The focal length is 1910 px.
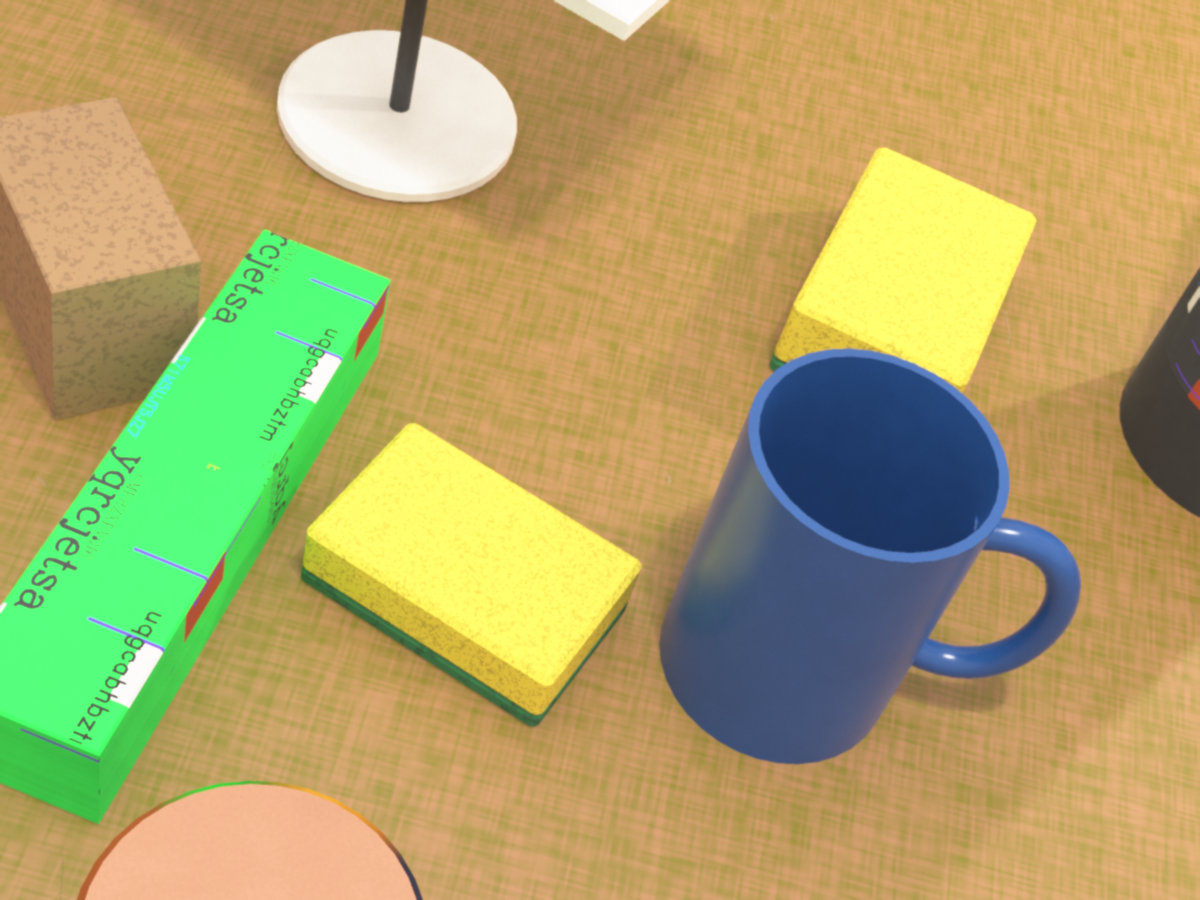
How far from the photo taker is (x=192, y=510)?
0.549m

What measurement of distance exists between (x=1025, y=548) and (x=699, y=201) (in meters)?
0.247

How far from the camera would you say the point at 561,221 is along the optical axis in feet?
2.333

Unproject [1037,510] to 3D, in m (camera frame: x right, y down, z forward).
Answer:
(0.153, 0.021, 0.669)

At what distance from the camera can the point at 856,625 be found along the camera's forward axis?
20.64 inches

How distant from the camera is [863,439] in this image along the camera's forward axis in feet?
1.878

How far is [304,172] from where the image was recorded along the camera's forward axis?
0.700 metres

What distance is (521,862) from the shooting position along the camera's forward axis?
0.544m

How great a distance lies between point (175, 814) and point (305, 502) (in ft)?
0.639

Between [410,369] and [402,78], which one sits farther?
[402,78]

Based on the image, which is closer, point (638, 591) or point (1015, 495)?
point (638, 591)

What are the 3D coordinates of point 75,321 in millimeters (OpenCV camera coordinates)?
(-158, -39, 575)

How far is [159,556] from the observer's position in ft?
1.760

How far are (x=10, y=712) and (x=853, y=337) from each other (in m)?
0.308

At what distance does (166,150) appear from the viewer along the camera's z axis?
27.25 inches

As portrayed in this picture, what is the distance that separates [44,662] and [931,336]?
319mm

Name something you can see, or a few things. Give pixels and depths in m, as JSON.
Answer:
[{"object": "box", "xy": [177, 520], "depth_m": 0.545}]

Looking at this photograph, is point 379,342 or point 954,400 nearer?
point 954,400
